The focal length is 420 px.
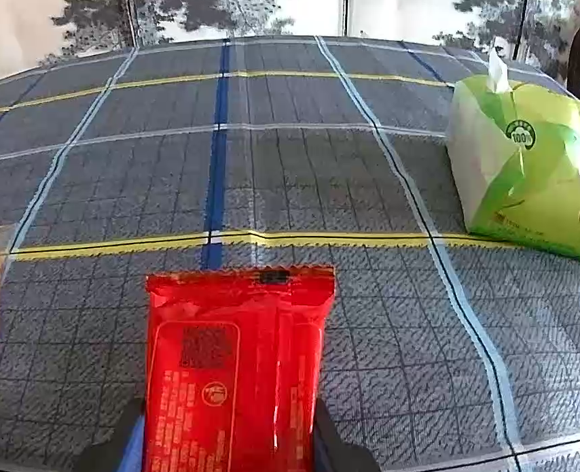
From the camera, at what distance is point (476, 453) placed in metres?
0.111

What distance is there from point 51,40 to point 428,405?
100.4 centimetres

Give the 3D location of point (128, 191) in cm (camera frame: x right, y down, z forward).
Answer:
(-8.5, -2.5, 21.0)

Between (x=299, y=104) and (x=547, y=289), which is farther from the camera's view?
(x=299, y=104)

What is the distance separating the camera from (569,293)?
0.169 metres

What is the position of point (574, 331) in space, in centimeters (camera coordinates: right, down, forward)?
(12.9, 3.6, 15.1)

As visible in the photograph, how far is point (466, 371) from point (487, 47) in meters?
1.107

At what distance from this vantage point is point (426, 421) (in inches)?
4.74

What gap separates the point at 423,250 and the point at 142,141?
0.182 meters

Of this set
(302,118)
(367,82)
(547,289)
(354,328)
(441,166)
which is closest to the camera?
(354,328)

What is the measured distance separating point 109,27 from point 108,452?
0.934 meters

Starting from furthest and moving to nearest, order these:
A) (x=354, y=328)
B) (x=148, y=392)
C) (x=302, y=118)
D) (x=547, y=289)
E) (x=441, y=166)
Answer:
(x=302, y=118), (x=441, y=166), (x=547, y=289), (x=354, y=328), (x=148, y=392)

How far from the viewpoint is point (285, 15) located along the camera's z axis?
872mm

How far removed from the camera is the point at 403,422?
0.394ft

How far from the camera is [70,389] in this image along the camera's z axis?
12.3cm

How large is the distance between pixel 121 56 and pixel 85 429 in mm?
422

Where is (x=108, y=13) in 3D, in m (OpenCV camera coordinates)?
(-0.365, -0.500, 0.756)

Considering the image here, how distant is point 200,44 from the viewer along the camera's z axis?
0.429m

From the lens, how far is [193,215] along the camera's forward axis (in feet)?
0.640

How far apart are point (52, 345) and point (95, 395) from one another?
31 millimetres

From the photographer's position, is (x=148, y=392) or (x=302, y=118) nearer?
(x=148, y=392)

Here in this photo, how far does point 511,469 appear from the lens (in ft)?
0.348

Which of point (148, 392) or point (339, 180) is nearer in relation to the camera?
point (148, 392)
